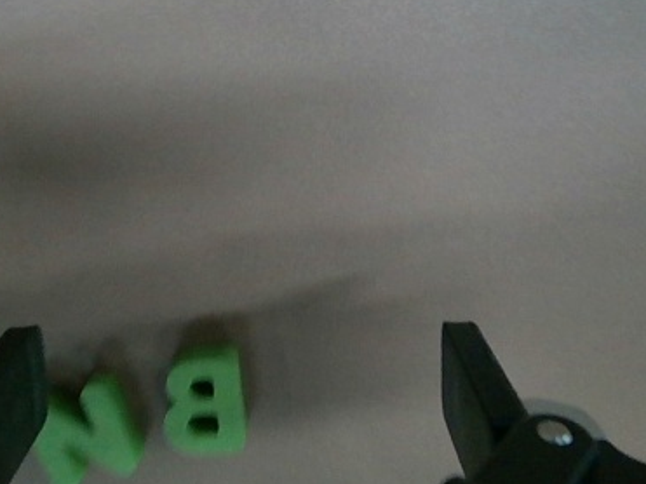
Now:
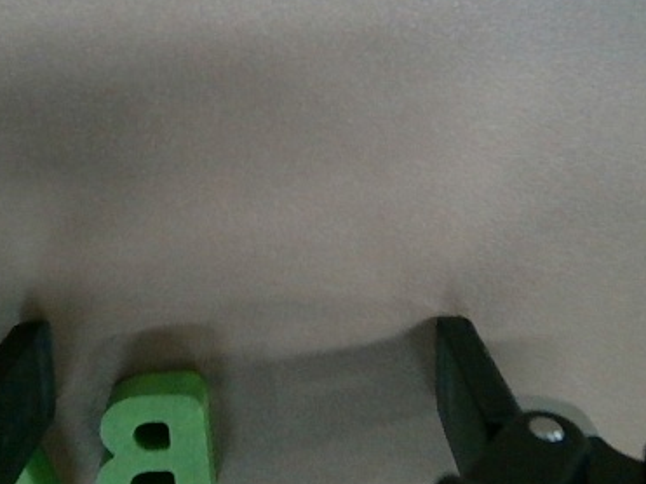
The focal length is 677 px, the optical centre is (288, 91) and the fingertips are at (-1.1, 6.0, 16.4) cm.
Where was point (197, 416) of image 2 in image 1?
[233, 375]
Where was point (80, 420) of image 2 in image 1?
[151, 377]
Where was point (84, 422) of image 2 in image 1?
[153, 378]
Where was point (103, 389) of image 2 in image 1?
[167, 357]
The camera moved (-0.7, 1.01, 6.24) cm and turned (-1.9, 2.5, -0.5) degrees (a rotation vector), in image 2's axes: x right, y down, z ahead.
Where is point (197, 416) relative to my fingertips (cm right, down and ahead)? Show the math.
Same point in image 1: (233, 375)
Lens distortion: small
With the camera's turn undone = (233, 375) rotated by (1.9, -2.5, 0.5) degrees = (202, 350)
Disparity in y = 350 - 416 = -66 px
Pixels from centre = 350 - 91 = 259 px
Depth = (focal length · move down - pixels from centre · move ahead) / disparity = (677 · 1.01 - 259 · 6.24) / (-66) = (683.77 - 1616.16) / (-66) = -932.39 / (-66) = 14.1 cm
Right of the camera = (x - centre x) · depth / focal length = (197 - 288) · 14.1 / 677 = -1.9 cm
Down from the camera = (y - centre y) · depth / focal length = (416 - 91) · 14.1 / 677 = 6.8 cm
Offset = (right, down, depth) - fingertips = (-1.9, 6.8, 14.1) - (-1.1, 6.0, 16.4) = (-0.8, 0.8, -2.3) cm
Between the fingers? yes
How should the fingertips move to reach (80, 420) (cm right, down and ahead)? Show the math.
Same point in image 1: (151, 377)
Lens distortion: small
With the camera's turn undone = (151, 377) rotated by (1.9, -2.5, 0.5) degrees = (120, 352)
Disparity in y = 352 - 420 = -68 px
Pixels from centre = 352 - 91 = 261 px
Depth = (focal length · move down - pixels from centre · move ahead) / disparity = (677 · 1.01 - 261 · 6.24) / (-68) = (683.77 - 1628.64) / (-68) = -944.87 / (-68) = 13.9 cm
Right of the camera = (x - centre x) · depth / focal length = (80 - 288) · 13.9 / 677 = -4.3 cm
Down from the camera = (y - centre y) · depth / focal length = (420 - 91) · 13.9 / 677 = 6.8 cm
Offset = (right, down, depth) - fingertips = (-4.3, 6.8, 13.9) - (-1.1, 6.0, 16.4) = (-3.2, 0.8, -2.5) cm
Between the fingers? maybe
